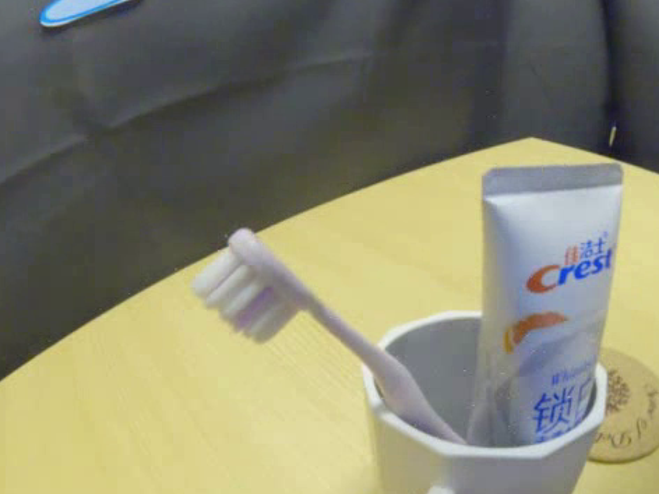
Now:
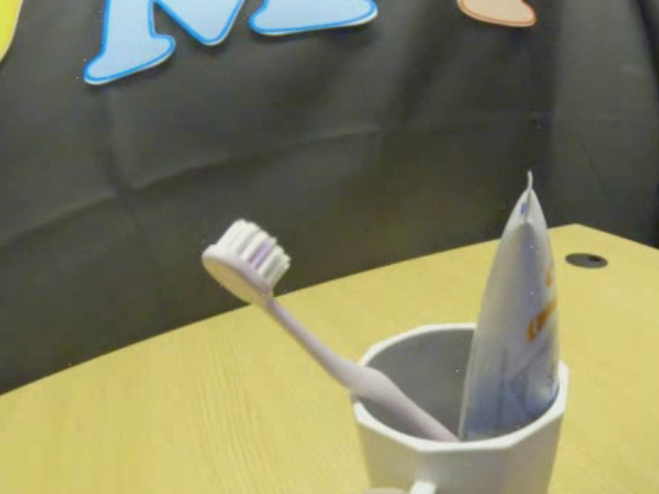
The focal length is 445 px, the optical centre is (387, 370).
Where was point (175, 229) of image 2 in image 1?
[154, 164]
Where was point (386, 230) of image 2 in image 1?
[369, 153]
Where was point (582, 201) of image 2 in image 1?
[535, 117]
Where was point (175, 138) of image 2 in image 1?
[154, 69]
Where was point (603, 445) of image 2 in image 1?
[657, 336]
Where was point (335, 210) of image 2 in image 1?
[321, 134]
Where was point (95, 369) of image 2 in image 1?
[98, 328]
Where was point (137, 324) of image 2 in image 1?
[126, 273]
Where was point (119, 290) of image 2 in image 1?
[102, 239]
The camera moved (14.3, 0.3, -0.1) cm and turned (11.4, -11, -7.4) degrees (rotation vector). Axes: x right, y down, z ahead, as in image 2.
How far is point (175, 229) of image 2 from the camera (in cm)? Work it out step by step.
In image 1: (154, 164)
Lens distortion: too large to triangulate
Estimated depth ≈ 54.8 cm
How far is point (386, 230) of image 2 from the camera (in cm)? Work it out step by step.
In image 1: (369, 153)
Lens distortion: too large to triangulate
Estimated depth ≈ 68.5 cm
